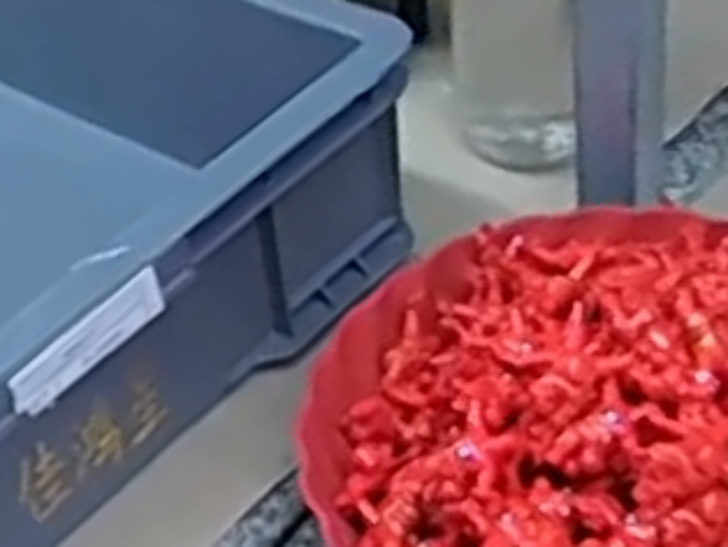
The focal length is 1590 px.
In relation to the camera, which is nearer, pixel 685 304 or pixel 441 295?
pixel 685 304

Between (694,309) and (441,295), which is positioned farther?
(441,295)

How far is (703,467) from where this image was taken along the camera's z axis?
0.55 m

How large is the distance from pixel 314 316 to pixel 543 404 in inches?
6.83

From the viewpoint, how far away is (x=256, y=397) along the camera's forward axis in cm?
71.5

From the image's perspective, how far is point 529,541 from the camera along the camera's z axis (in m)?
0.56

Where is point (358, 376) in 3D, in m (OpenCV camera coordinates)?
(-0.003, 0.043, 0.673)

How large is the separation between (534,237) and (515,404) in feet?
0.43

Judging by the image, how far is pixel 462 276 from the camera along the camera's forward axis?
69.9cm

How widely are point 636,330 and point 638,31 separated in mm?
156

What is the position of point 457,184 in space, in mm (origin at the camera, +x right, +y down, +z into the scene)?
(48, -46, 815)

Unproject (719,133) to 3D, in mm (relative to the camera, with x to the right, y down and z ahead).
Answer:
(187, -74, 845)

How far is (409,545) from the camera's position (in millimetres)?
604

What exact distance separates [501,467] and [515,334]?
70 millimetres

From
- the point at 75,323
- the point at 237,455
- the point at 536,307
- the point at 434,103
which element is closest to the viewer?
the point at 75,323

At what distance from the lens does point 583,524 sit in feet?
1.89

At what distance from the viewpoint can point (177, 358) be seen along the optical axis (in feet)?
2.20

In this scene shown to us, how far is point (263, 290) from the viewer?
0.70 meters

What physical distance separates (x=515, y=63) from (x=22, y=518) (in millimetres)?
337

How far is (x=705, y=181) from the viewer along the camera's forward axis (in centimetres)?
81.1

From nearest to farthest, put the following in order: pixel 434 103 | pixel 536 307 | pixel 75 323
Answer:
pixel 75 323 → pixel 536 307 → pixel 434 103

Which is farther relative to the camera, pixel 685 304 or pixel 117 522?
pixel 117 522

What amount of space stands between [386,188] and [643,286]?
6.78 inches
